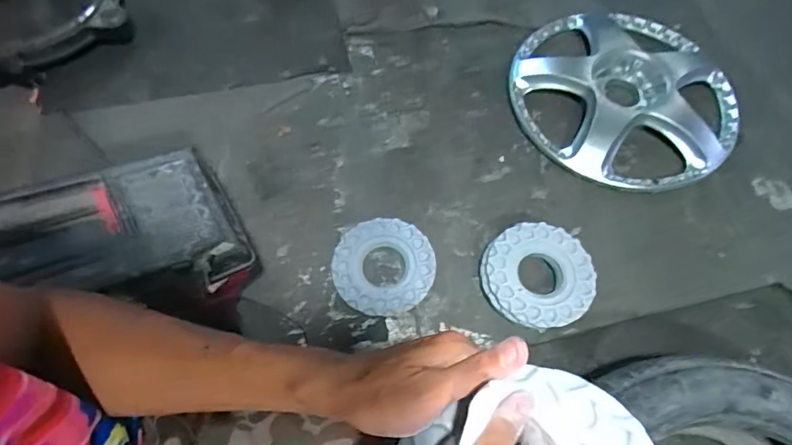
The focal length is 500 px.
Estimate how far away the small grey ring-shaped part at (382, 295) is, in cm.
82.1
